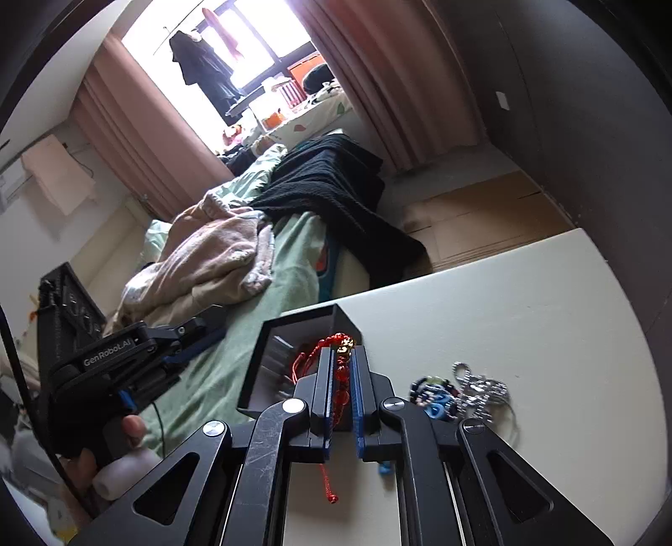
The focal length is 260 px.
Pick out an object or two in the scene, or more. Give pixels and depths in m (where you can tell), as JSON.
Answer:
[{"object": "red string bracelet", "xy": [341, 349]}, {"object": "white table", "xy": [525, 315], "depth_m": 0.193}, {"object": "box", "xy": [269, 336], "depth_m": 0.295}]

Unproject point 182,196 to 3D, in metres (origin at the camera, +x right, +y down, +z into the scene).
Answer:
(-1.287, -0.755, 1.747)

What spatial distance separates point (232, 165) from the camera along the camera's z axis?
5.300 ft

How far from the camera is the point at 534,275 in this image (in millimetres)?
209

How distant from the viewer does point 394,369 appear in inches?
9.38

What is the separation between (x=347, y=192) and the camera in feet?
2.742

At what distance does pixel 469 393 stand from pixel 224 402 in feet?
1.059

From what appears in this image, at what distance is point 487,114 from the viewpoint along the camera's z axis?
100.8 centimetres

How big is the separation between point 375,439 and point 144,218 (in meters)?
2.606

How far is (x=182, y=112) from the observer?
1335 millimetres

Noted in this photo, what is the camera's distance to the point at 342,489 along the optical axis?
0.584 ft

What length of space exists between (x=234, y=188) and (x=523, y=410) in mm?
1308

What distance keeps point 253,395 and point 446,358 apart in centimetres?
19.7

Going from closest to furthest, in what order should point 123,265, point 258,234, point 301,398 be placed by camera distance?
point 301,398
point 258,234
point 123,265

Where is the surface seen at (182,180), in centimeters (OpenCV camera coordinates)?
(-121.4, -83.6, 161.0)

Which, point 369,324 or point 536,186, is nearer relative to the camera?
point 369,324

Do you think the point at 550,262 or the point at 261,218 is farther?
the point at 261,218

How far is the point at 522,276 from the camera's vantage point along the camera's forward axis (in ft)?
0.715
